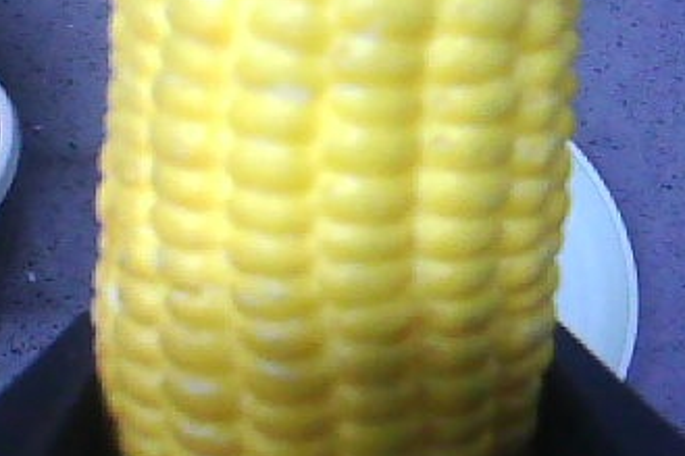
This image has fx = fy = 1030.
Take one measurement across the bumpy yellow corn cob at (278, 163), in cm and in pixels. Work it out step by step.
Real size ~ 4.2 cm
Edges: (103, 155), (564, 178)
Size in pixels = sqrt((564 - 103)**2 + (178 - 155)**2) = 462 px
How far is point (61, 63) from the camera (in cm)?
47.9
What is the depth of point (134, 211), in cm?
9.2
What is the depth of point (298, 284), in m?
0.086
